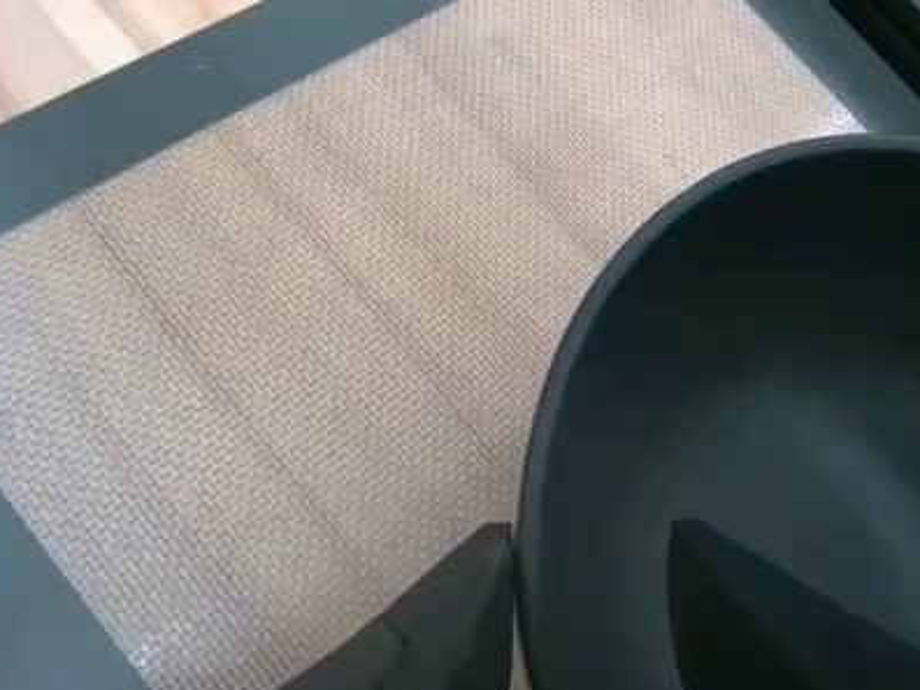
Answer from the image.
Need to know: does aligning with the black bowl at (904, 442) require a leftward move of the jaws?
no
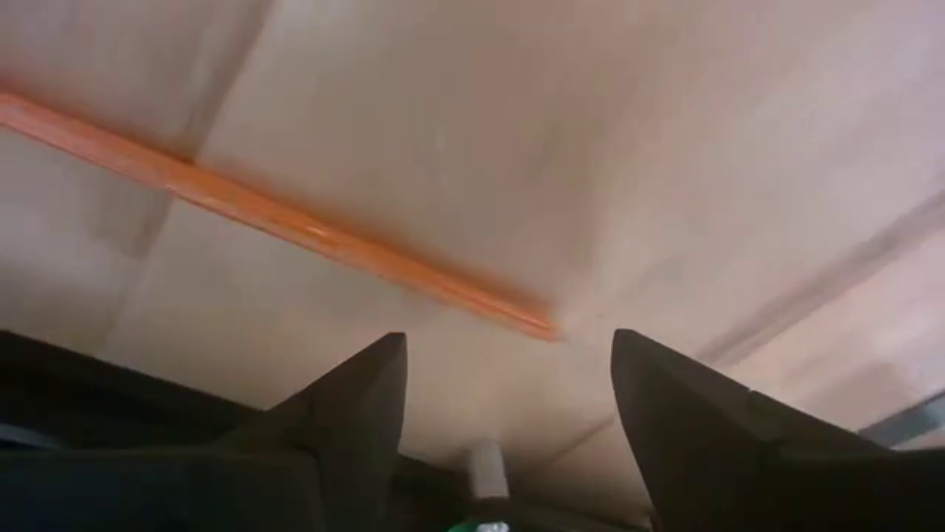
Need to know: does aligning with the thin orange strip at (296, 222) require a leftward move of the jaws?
yes
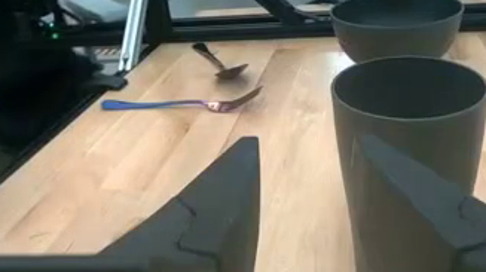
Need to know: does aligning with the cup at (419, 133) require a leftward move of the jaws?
no
